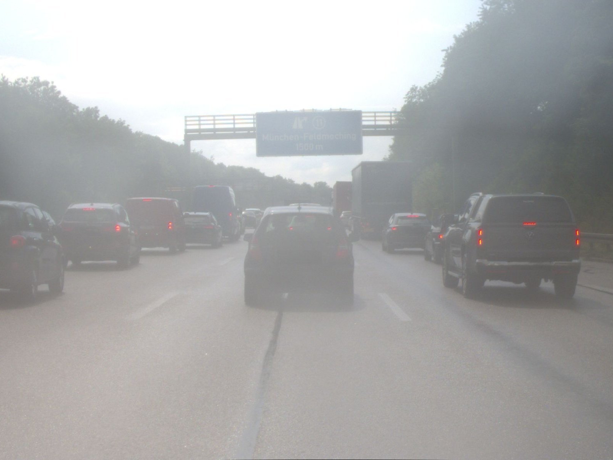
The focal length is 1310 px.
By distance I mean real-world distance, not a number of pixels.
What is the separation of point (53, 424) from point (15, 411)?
75 cm

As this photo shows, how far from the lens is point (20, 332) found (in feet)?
53.1

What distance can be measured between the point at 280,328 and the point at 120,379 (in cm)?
511

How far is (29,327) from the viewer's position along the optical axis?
16633 mm

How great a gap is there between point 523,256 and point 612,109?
39.6 meters

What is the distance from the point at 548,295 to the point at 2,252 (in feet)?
28.6

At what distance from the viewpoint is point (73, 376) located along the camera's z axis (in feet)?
38.9

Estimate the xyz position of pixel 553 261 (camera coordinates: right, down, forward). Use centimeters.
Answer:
(402, 51, 2130)

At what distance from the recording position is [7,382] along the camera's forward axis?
1132 centimetres

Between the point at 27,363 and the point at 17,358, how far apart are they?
1.41ft

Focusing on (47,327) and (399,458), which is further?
(47,327)

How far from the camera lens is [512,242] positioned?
70.0 ft

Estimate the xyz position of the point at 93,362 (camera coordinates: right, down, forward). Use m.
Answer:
(-2.13, 1.31, 13.12)

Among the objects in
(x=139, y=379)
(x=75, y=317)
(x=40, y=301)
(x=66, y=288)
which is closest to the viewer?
(x=139, y=379)

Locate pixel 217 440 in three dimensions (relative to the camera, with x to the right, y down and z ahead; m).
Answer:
(-0.59, 1.39, 8.73)

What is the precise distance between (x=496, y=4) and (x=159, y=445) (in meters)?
73.4

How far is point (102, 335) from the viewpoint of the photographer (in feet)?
51.8

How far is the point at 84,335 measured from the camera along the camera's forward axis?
15.8 meters

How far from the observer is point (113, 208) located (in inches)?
1303

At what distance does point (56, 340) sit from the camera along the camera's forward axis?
599 inches

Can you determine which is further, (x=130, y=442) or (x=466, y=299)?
(x=466, y=299)

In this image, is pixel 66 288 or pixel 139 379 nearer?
pixel 139 379

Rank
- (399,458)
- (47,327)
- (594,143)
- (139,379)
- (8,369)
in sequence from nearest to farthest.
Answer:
(399,458) → (139,379) → (8,369) → (47,327) → (594,143)
